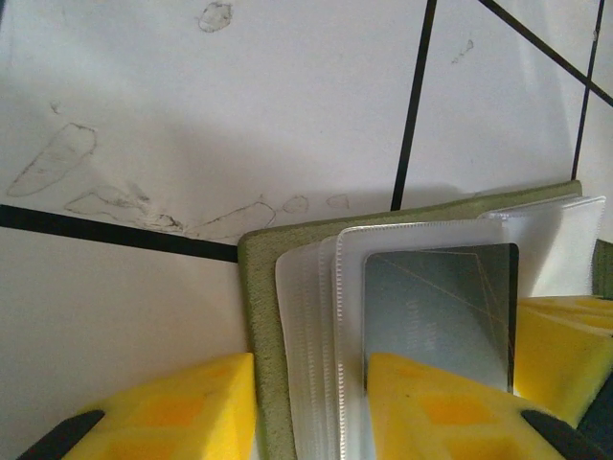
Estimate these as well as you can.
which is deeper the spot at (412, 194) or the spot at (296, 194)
The spot at (412, 194)
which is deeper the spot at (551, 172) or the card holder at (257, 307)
The spot at (551, 172)
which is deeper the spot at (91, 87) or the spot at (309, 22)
The spot at (309, 22)
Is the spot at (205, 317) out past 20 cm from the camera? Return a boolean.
False
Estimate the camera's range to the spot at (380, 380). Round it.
8 cm
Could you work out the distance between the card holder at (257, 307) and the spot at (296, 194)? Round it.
3 cm
